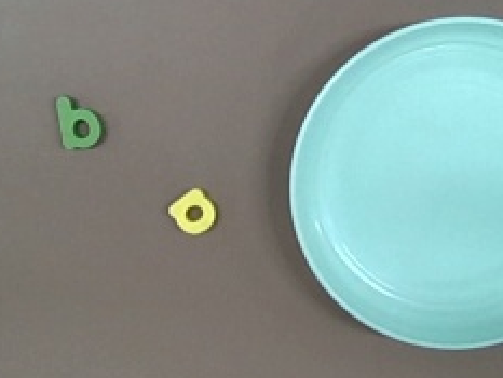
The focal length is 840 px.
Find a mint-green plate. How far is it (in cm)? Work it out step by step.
Pixel: (460, 171)
Opposite edges: (459, 18), (459, 348)
Apparent size = 348 - 18 = 330 px
True size ≈ 20.0 cm
Depth = focal length × true size / apparent size = 840 × 20.0 / 330 = 50.9 cm
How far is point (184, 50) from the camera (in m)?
0.51
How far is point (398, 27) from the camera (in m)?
0.50
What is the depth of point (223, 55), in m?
0.51
